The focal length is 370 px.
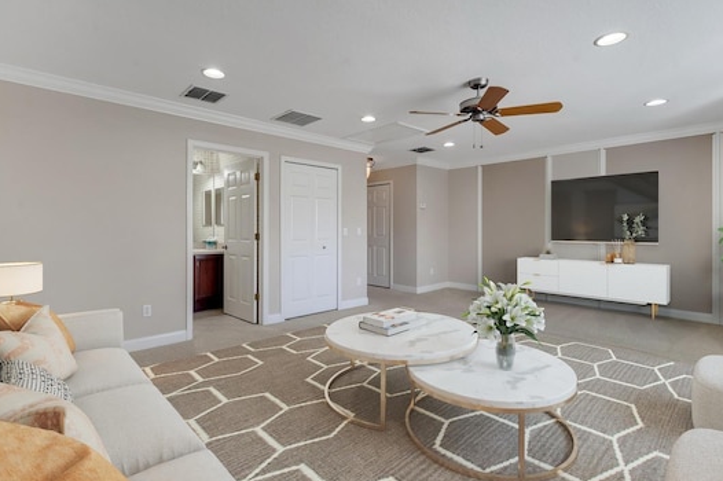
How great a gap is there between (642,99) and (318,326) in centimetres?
410

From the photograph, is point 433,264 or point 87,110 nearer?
point 87,110

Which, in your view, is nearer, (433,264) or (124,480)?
(124,480)

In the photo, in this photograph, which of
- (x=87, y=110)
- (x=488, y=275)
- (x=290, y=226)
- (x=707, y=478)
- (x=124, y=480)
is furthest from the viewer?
(x=488, y=275)

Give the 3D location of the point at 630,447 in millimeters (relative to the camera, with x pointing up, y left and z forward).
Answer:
(-1110, -1444, 2112)

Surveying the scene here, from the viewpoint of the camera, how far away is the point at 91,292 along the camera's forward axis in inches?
129

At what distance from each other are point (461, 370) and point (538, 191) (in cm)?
481

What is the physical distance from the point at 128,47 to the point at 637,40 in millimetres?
3436

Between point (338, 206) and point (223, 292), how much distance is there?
2.05 meters

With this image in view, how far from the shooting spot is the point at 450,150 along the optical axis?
5990 millimetres

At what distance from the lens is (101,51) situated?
2520 millimetres

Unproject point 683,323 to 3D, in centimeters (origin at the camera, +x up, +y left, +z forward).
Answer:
(-100, -391, 471)

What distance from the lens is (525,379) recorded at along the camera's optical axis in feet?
6.50

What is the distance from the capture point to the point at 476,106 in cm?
298

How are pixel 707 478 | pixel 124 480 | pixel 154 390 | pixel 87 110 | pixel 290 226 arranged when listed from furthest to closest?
1. pixel 290 226
2. pixel 87 110
3. pixel 154 390
4. pixel 707 478
5. pixel 124 480

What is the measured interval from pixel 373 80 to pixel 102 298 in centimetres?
309

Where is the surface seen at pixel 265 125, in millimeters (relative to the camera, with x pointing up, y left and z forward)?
(1359, 1133, 4299)

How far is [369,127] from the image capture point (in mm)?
4442

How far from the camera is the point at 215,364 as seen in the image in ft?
10.4

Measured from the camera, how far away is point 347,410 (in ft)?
8.04

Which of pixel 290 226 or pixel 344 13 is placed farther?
pixel 290 226

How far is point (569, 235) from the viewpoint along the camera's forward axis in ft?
18.7

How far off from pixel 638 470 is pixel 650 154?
460 centimetres
